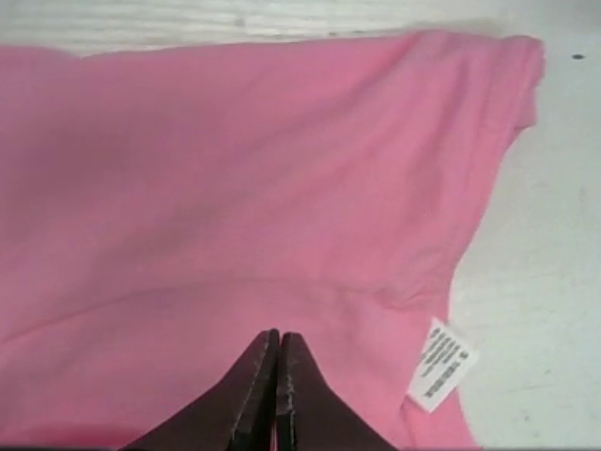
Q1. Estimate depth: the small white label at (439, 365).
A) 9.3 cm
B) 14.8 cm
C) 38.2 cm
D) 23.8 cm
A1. D

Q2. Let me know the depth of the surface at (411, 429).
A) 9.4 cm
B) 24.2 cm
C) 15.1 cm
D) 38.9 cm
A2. B

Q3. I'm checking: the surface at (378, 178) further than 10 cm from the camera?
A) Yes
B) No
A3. A

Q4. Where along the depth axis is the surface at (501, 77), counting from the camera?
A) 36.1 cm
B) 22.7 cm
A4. B

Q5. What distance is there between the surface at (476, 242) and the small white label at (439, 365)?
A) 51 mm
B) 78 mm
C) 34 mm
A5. A

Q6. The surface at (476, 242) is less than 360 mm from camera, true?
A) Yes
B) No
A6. A

